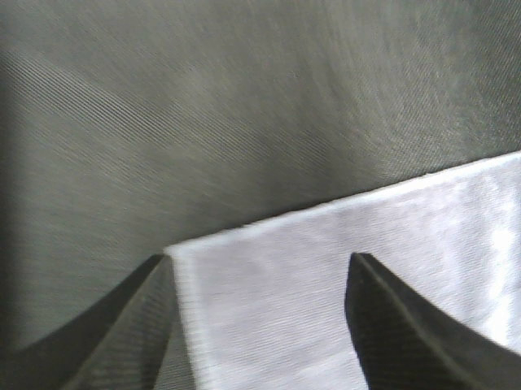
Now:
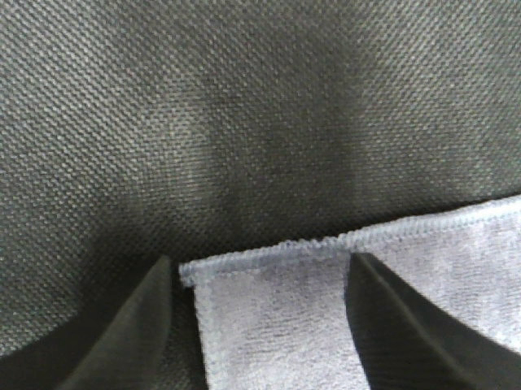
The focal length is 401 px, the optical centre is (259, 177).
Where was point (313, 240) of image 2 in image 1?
[238, 228]
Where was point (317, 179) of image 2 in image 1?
[238, 192]
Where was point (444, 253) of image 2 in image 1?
[318, 233]
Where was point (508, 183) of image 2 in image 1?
[352, 190]
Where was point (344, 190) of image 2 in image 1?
[255, 198]
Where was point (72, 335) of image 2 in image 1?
on the gripper
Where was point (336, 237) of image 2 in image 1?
[252, 226]
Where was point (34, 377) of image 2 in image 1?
on the gripper
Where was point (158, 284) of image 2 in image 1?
on the gripper
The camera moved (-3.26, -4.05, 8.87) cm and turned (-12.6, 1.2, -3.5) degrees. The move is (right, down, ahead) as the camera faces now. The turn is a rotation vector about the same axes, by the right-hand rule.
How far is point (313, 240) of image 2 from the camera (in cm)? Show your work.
Match in image 1: (238, 228)
Lens distortion: small
With the camera's turn undone = (238, 228) rotated by (12.6, -1.2, 3.5) degrees = (229, 138)
Shift in y = 138 − 240 = -102 px
Pixels from centre = 138 − 177 = -39 px
Depth = (focal length × move down − pixels from centre × move ahead) / shift = (401 × (-4.05) − (-39) × 8.87) / (-102) = (-1624.05 − (-345.93)) / (-102) = -1278.12 / (-102) = 12.5 cm
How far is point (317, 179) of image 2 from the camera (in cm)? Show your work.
Match in image 1: (238, 192)
Lens distortion: small
With the camera's turn undone = (238, 192) rotated by (12.6, -1.2, 3.5) degrees = (231, 101)
Shift in x = 231 − 317 = -86 px
Pixels from centre = 231 − 259 = -28 px
Depth = (focal length × move right − pixels from centre × move ahead) / shift = (401 × (-3.26) − (-28) × 8.87) / (-86) = (-1307.26 − (-248.36)) / (-86) = -1058.9 / (-86) = 12.3 cm
